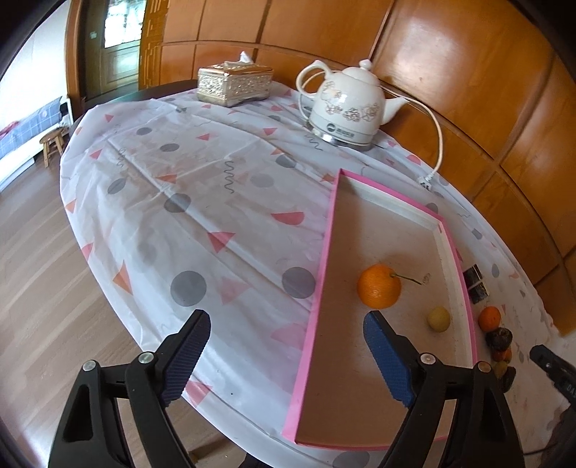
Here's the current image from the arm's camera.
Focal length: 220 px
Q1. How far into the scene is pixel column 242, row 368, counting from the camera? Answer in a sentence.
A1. The depth is 0.144 m.

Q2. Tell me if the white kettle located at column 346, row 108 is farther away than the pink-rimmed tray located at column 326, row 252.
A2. yes

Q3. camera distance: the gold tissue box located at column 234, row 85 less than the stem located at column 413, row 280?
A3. no

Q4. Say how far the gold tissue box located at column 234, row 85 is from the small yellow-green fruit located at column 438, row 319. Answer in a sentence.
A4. It's about 0.578 m.

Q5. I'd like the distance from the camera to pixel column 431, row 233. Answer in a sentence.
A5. I'd say 0.299 m.

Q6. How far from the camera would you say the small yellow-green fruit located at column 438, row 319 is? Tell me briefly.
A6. Maybe 0.179 m.

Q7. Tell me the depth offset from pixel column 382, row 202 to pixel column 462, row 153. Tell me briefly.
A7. Approximately 0.071 m.

